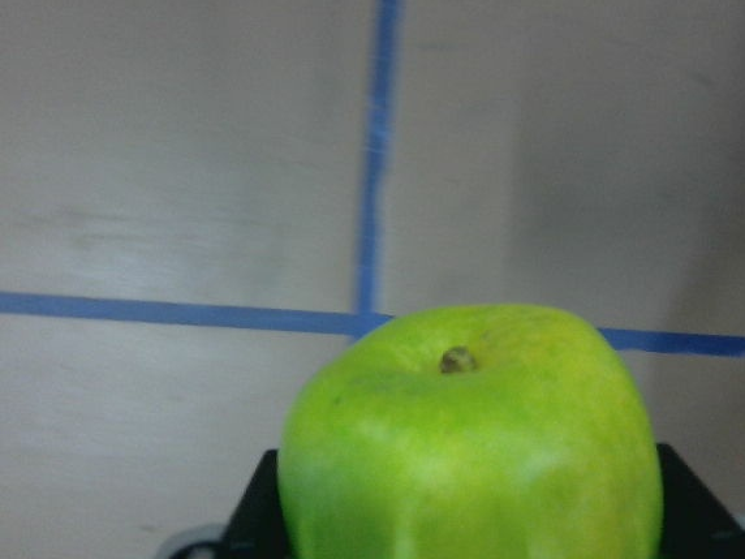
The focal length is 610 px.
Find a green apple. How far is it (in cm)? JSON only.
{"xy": [476, 431], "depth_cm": 13.3}
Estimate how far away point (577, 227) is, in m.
0.26
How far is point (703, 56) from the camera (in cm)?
24.5
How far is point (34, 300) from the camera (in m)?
0.26
